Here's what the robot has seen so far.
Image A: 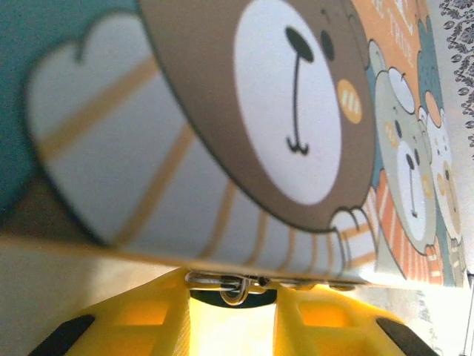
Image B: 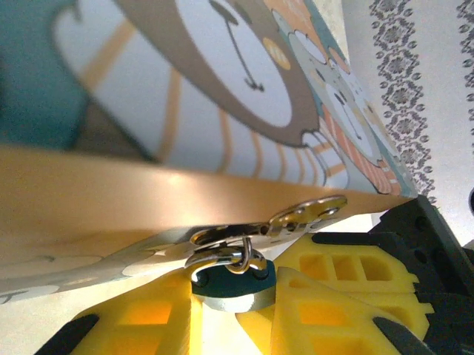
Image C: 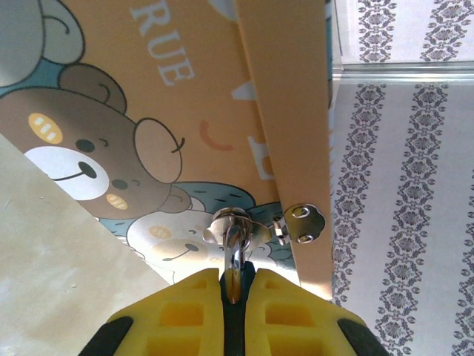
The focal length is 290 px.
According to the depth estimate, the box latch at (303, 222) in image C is 86 mm from the camera.
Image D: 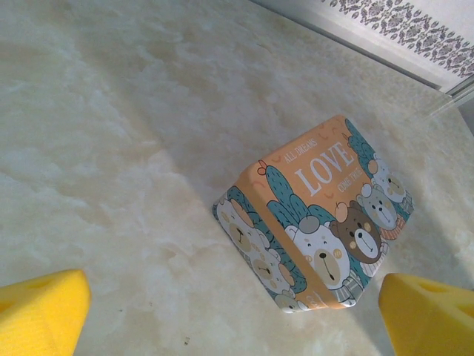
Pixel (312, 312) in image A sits 72 mm from the camera.
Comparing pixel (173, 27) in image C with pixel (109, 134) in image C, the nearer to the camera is pixel (173, 27) in image C.
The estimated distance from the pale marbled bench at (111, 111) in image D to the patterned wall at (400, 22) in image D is 634 mm.
